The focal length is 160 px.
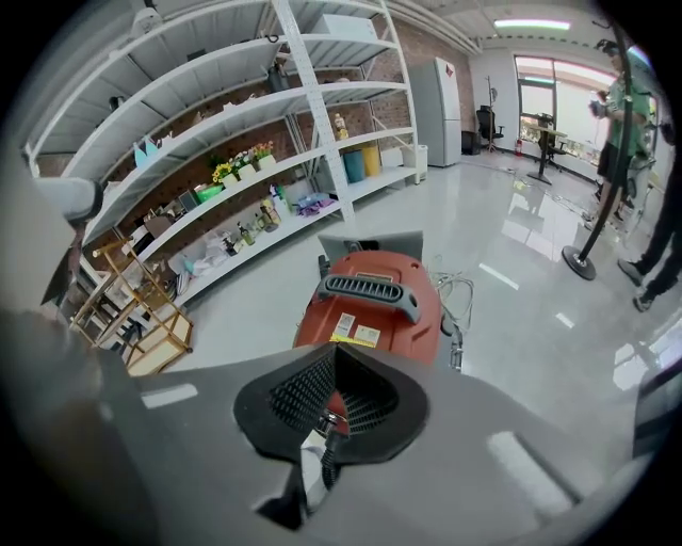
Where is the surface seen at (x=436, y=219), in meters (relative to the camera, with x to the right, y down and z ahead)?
(0.656, -0.340, 0.976)

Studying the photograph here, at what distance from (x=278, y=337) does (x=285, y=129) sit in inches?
64.19

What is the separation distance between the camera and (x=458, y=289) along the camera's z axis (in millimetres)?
591

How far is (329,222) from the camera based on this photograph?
130.1 centimetres

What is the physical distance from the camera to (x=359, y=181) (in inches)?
53.88

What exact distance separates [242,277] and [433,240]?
129.7 cm

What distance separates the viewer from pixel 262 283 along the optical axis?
38.47 inches

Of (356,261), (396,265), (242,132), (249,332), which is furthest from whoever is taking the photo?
(242,132)

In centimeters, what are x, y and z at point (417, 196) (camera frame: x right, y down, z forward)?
(68.2, -64.0, 127.5)

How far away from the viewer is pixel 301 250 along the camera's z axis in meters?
1.12

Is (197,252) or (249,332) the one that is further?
(197,252)

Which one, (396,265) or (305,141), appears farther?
(305,141)

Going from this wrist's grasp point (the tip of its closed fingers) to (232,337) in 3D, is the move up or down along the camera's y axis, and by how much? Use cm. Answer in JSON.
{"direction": "down", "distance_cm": 31.8}

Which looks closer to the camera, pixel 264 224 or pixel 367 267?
pixel 367 267

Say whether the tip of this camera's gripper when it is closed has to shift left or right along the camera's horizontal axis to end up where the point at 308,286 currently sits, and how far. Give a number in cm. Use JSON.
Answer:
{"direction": "left", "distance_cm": 16.3}

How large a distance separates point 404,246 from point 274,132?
1.56 m

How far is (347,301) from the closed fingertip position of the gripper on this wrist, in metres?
0.11

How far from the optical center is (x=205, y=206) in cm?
71.2

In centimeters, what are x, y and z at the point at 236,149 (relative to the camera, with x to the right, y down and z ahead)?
(-87.3, -100.2, 102.8)

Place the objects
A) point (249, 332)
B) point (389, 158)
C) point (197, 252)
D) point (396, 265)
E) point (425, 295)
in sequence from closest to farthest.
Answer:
point (425, 295) → point (396, 265) → point (249, 332) → point (197, 252) → point (389, 158)

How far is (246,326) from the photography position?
0.77m

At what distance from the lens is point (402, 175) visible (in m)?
1.34

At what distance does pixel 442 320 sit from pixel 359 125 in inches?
81.06

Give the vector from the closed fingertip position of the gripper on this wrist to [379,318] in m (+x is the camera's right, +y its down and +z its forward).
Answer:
(0.056, 0.007, 0.083)

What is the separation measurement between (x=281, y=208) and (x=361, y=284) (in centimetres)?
108.7

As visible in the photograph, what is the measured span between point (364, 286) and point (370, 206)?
1305 millimetres

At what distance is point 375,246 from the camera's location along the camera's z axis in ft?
1.10
